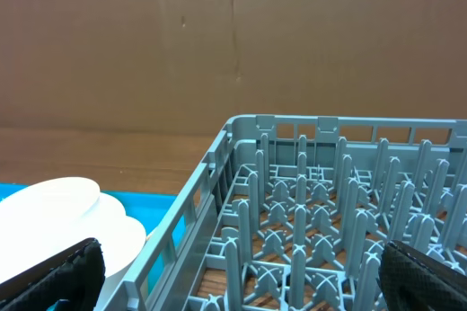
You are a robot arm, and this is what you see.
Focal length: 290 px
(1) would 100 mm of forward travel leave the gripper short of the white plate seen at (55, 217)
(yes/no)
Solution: yes
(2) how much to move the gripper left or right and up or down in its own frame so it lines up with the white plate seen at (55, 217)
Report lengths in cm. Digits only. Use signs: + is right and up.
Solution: (-21.6, -14.0)
